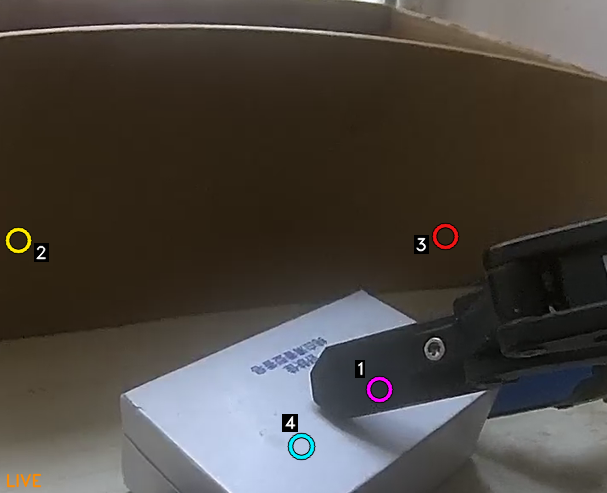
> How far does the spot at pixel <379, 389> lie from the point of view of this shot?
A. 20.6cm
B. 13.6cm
B
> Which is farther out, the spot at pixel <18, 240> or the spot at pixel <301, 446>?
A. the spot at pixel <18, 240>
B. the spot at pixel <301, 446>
A
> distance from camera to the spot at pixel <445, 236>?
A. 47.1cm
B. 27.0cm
B
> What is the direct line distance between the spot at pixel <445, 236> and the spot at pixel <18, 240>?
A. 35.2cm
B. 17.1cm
B
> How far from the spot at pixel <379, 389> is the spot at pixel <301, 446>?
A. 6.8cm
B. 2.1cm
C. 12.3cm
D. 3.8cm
B
